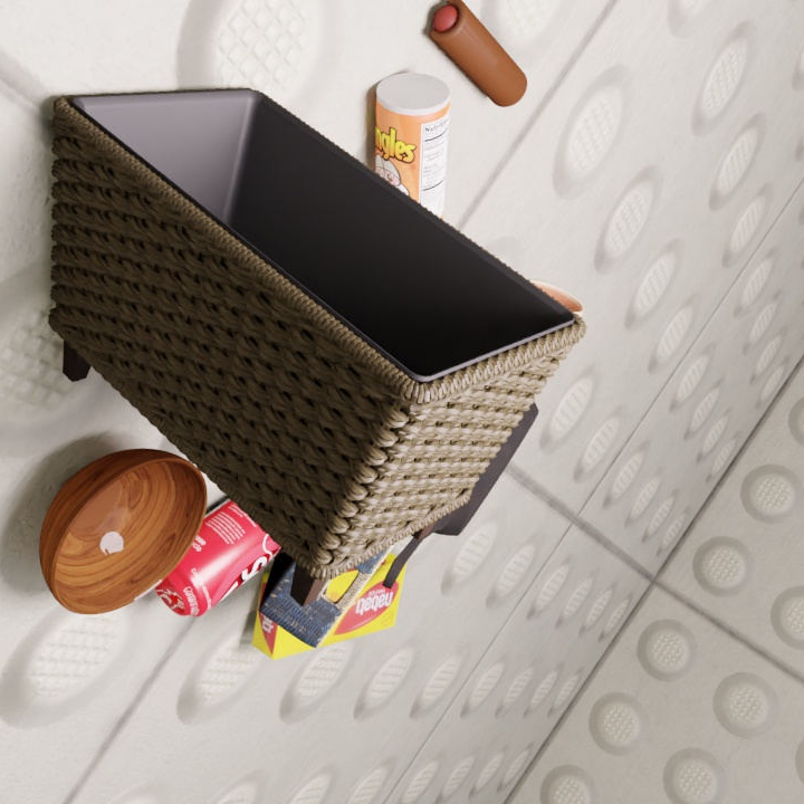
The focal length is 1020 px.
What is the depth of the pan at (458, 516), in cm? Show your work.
Opposite edges: (538, 411), (383, 585)
Physical size ≈ 29.4 cm
Apparent size = √((538 - 383)² + (585 - 411)²) = 233 px
Distance = focal length × physical size / apparent size = 1020 × 29.4 / 233 = 128.7 cm
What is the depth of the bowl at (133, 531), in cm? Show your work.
Opposite edges: (40, 530), (198, 530)
Physical size ≈ 12.8 cm
Apparent size = 198 - 40 = 158 px
Distance = focal length × physical size / apparent size = 1020 × 12.8 / 158 = 82.6 cm
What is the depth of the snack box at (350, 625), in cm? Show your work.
Opposite edges: (253, 618), (401, 596)
Physical size ≈ 17.6 cm
Apparent size = √((401 - 253)² + (618 - 596)²) = 150 px
Distance = focal length × physical size / apparent size = 1020 × 17.6 / 150 = 119.7 cm
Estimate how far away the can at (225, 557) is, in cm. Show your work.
Opposite edges: (169, 608), (255, 522)
Physical size ≈ 11.7 cm
Apparent size = √((255 - 169)² + (608 - 522)²) = 122 px
Distance = focal length × physical size / apparent size = 1020 × 11.7 / 122 = 97.8 cm
